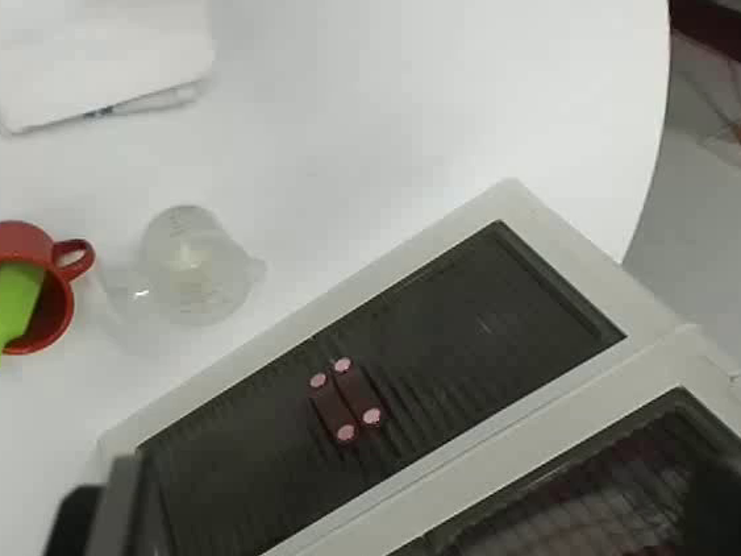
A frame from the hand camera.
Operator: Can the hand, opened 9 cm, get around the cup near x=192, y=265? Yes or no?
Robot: No
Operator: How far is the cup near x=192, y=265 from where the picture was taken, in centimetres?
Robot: The depth is 83.6 cm.
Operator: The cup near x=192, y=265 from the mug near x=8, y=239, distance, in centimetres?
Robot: About 15.6 cm apart.
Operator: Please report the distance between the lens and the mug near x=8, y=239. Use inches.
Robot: Estimated at 31.4 in.
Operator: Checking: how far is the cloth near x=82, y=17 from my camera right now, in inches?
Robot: 28.8 in or so.
